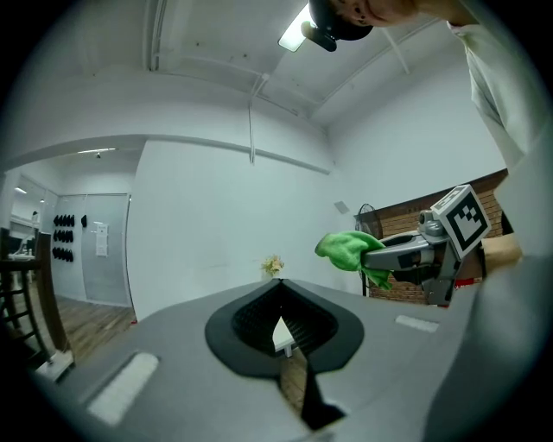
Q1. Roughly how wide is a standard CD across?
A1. A standard CD is about 12 centimetres across.

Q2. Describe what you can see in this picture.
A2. A grey table stands in a white-walled room, with a black gripper in front and a person at the right using a hand-held gripper with a black-and-white marker cube to hold a green cloth.

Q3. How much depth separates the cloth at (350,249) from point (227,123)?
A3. 103 centimeters

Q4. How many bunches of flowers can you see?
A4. There is one bunch of flowers.

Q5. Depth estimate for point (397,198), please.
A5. 128 centimeters

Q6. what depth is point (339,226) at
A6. 180 centimeters

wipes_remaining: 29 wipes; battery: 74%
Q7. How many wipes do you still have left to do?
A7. I have 29 wipes left to do.

